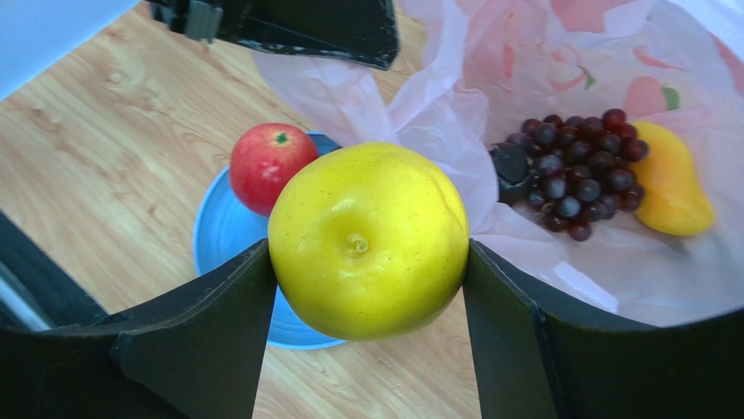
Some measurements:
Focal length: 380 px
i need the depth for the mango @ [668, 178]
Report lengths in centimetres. approx. 33.7 cm
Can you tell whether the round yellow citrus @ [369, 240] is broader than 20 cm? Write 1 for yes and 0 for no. 0
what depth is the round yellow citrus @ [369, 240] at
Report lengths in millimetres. approx. 113 mm
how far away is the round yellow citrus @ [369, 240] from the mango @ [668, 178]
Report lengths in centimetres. approx. 35.4 cm
